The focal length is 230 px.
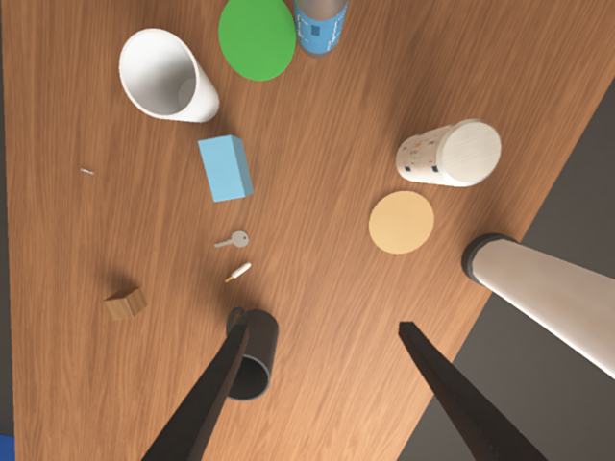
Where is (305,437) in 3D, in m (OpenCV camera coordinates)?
(-0.005, 0.448, 0.500)

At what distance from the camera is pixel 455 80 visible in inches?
12.75

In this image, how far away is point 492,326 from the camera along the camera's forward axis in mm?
1248

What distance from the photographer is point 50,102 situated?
1.091 ft

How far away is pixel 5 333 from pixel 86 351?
152.2 cm

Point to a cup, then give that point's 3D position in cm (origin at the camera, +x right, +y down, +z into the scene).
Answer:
[166, 78], at (-18.1, -19.6, 29.7)

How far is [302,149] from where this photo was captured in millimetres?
348

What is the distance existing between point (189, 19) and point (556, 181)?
4.893 ft

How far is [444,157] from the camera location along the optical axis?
0.769 ft

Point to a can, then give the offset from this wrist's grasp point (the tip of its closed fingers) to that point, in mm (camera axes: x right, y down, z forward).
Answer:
(451,154), offset (136, -135, 99)

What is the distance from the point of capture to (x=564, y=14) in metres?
0.304

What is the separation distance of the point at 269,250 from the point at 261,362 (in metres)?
0.165

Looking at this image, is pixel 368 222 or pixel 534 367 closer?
pixel 368 222

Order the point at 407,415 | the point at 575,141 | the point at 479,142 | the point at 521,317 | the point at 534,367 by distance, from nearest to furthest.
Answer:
the point at 479,142
the point at 575,141
the point at 407,415
the point at 521,317
the point at 534,367

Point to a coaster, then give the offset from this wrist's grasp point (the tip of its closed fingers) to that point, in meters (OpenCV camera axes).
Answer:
[401, 222], offset (0.142, -0.071, 0.239)

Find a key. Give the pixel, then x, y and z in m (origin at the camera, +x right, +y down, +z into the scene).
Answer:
[236, 239], at (-0.116, 0.015, 0.381)

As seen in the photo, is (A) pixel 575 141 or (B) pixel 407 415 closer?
(A) pixel 575 141

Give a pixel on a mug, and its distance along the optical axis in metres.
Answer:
(258,350), 0.334 metres

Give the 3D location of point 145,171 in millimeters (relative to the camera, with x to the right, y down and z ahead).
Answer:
(-250, -91, 357)

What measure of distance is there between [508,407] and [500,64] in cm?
193.5

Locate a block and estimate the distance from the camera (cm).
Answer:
[226,167], 30.4 cm

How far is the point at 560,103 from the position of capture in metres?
0.331

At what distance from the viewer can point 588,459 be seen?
1.506 m
